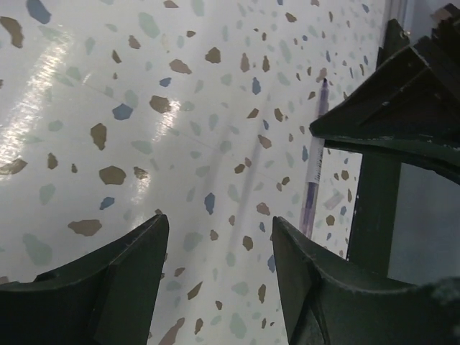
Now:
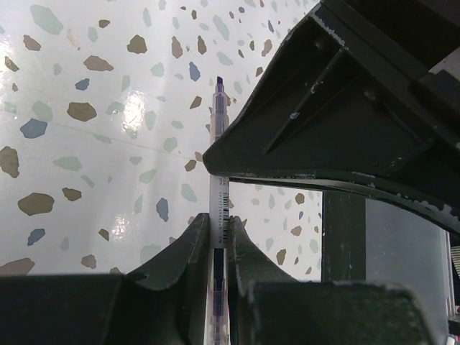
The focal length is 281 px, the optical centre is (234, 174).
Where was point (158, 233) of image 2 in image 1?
[202, 224]
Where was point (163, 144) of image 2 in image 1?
[220, 145]
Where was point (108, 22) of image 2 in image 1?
[194, 33]
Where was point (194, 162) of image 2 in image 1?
[243, 166]
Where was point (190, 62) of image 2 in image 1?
[254, 78]
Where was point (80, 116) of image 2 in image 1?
[158, 108]
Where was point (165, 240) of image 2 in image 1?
[207, 232]
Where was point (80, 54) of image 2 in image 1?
[168, 56]
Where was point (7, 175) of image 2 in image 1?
[96, 147]
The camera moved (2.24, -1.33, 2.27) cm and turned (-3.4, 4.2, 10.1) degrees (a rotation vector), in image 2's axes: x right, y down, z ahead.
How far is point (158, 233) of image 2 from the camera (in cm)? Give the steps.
In image 1: (202, 224)
Lens distortion: small
With the camera's turn undone = (202, 224) rotated by (3.4, -4.2, -10.1) degrees = (189, 214)
Parallax in x = 189 - 158 = 31 px
Pixels from centre = 189 - 234 = -45 px
Depth = (focal length * move right - pixels from centre * move ahead) / parallax = (281 * 2.24 - (-45) * 2.27) / 31 = (629.44 - (-102.15)) / 31 = 731.59 / 31 = 23.6 cm
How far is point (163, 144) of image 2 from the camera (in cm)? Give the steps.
In image 1: (220, 145)
Lens distortion: small
With the camera's turn undone = (220, 145) rotated by (3.4, -4.2, -10.1) degrees = (193, 133)
Parallax in x = 193 - 163 = 30 px
Pixels from centre = 193 - 234 = -41 px
Depth = (focal length * move right - pixels from centre * move ahead) / parallax = (281 * 2.24 - (-41) * 2.27) / 30 = (629.44 - (-93.07)) / 30 = 722.51 / 30 = 24.1 cm
